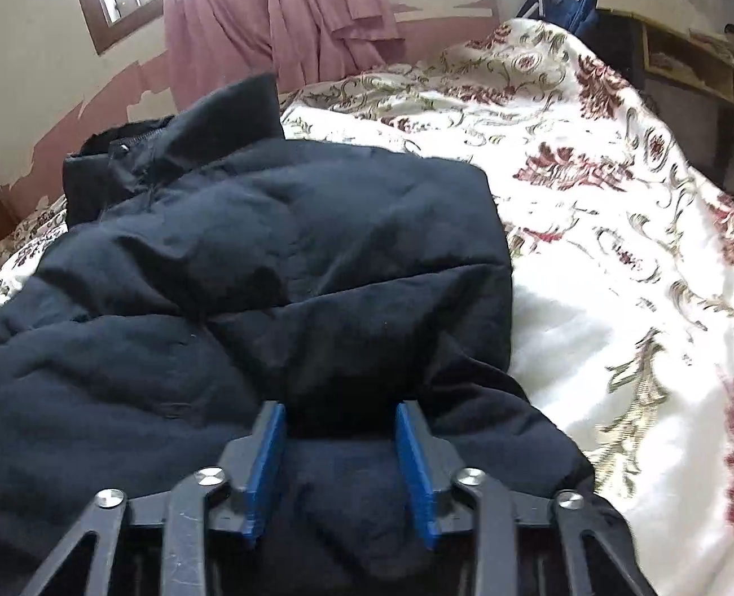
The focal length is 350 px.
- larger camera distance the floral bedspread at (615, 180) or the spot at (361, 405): The floral bedspread at (615, 180)
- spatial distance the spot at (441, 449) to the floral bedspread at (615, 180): 41 cm
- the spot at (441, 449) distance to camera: 8 cm
